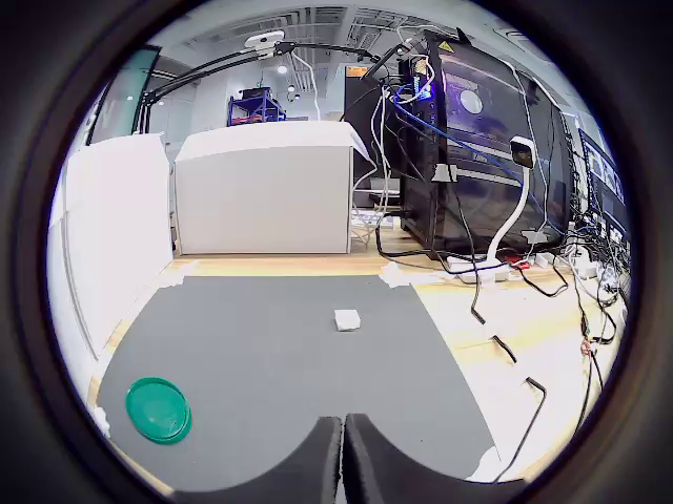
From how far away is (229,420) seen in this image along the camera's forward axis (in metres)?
0.184

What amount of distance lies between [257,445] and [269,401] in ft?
0.175

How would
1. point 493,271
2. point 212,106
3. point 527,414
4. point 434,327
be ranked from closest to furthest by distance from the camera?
point 527,414, point 434,327, point 493,271, point 212,106

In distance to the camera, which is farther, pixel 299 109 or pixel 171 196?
pixel 299 109

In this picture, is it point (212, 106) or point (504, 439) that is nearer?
point (504, 439)

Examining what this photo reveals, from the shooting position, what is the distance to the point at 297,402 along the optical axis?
0.704ft

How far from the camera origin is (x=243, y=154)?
0.451 m

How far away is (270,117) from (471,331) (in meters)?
5.033

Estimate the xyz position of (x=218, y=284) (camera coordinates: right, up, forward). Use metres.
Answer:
(-0.180, -0.035, 0.411)

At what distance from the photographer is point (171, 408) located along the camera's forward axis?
17.3 centimetres

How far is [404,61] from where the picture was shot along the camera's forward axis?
50.1 cm

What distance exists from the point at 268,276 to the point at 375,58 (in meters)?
0.470

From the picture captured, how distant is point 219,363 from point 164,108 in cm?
426.0

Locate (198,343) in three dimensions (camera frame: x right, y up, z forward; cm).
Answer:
(-15.4, -9.1, 27.6)

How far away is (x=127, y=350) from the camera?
0.232 metres

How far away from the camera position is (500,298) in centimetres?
37.0

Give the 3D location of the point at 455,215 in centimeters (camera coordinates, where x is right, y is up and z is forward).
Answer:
(20.4, 7.9, 48.5)

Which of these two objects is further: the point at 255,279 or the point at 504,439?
the point at 255,279

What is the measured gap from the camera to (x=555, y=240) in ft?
1.733

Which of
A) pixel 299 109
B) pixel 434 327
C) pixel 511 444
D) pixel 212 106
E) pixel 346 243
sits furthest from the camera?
pixel 299 109

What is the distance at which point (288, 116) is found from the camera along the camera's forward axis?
492.5cm

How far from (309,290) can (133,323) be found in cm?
27.4

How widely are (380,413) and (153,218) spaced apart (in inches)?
17.86
